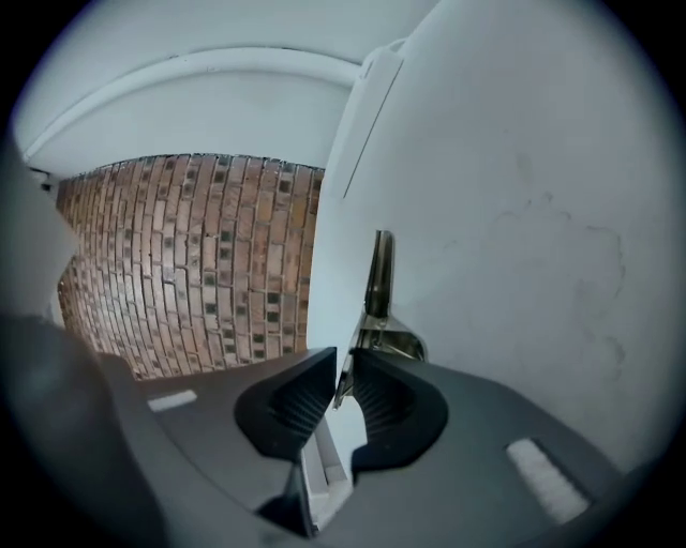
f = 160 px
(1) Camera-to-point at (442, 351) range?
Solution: That's 7.3 cm.
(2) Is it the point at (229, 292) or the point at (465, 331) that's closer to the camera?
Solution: The nearer one is the point at (465, 331).
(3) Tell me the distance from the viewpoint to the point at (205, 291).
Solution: The point at (205, 291) sits about 47.7 cm away.
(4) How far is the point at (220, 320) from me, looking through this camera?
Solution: Around 50.7 cm.
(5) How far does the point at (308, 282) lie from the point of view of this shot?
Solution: 60.1 cm.
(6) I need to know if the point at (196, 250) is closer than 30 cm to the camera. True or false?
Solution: False
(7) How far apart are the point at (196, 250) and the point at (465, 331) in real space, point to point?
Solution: About 70.8 cm.
